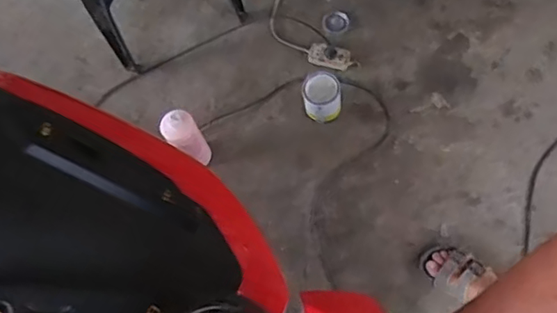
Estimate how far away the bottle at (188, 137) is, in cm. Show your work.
Opposite edges: (159, 123), (212, 155)
Physical span ≈ 15.4 cm
Span in pixels = √((212 − 159)² + (155 − 123)²) = 62 px
Focal length ≈ 560 px
Depth = focal length × physical span ÷ span in pixels = 560 × 15.4 ÷ 62 = 139.1 cm
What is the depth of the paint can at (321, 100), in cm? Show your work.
Opposite edges: (321, 70), (321, 123)
Physical span ≈ 14.1 cm
Span in pixels = 123 − 70 = 53 px
Depth = focal length × physical span ÷ span in pixels = 560 × 14.1 ÷ 53 = 149.0 cm
